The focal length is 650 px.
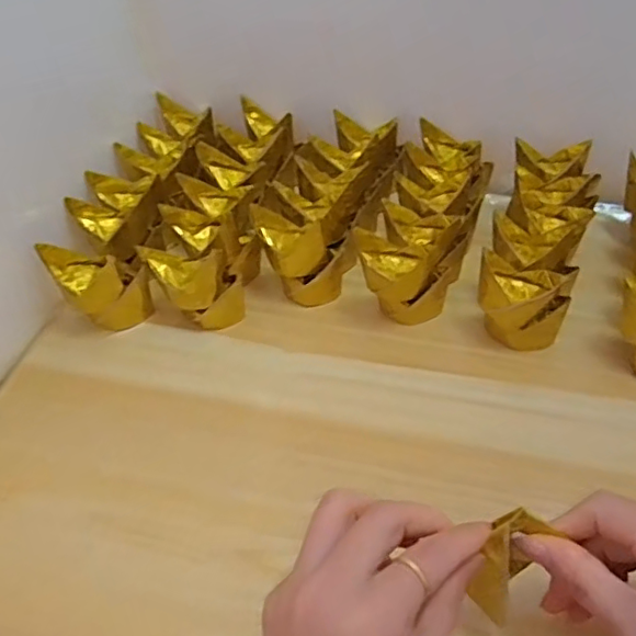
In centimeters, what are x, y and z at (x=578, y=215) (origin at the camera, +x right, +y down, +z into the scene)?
(18.4, -7.3, 44.5)

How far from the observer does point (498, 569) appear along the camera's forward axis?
0.284 meters

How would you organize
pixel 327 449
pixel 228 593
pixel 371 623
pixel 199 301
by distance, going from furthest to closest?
pixel 199 301
pixel 327 449
pixel 228 593
pixel 371 623

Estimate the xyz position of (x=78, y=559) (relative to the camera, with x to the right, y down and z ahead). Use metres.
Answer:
(-0.127, 0.129, 0.369)

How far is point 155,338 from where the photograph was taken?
1.558ft

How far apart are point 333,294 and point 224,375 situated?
3.98 inches

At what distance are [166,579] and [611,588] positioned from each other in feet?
0.731

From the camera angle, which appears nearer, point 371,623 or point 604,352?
point 371,623

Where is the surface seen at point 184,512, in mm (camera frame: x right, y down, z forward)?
(-74, 110, 383)

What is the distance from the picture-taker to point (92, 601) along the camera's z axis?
0.354 metres

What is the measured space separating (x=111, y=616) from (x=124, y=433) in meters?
0.109

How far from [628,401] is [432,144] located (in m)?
0.257

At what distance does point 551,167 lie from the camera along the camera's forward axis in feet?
1.652

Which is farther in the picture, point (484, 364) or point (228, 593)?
point (484, 364)

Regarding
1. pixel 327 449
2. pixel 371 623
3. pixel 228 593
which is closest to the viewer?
pixel 371 623

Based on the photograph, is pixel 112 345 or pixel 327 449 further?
pixel 112 345

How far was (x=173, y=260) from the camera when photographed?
46.7 centimetres

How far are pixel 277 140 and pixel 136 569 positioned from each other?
333 millimetres

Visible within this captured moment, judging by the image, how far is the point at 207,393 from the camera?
43.3 cm

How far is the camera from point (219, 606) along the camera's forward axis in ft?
1.135

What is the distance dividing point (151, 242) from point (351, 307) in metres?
0.159

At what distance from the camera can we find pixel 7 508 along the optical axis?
39.5cm

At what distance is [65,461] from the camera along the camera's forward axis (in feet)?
1.344
